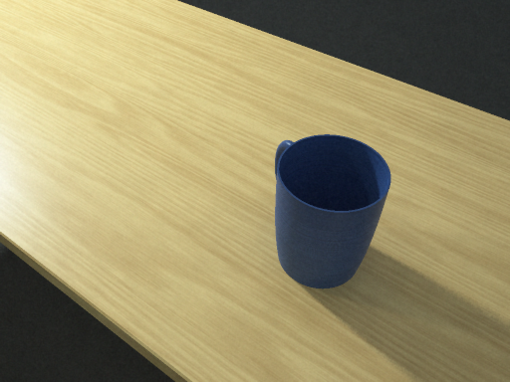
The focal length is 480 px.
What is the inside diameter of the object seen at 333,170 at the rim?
Roughly 3.7 in.
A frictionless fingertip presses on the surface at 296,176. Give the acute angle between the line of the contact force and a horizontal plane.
Roughly 1°.
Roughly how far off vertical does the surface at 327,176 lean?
Roughly 2°.
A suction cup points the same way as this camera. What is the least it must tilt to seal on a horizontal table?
Roughly 44°.
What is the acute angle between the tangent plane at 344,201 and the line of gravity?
Roughly 4°.
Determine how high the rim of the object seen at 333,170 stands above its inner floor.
Roughly 4.5 in.
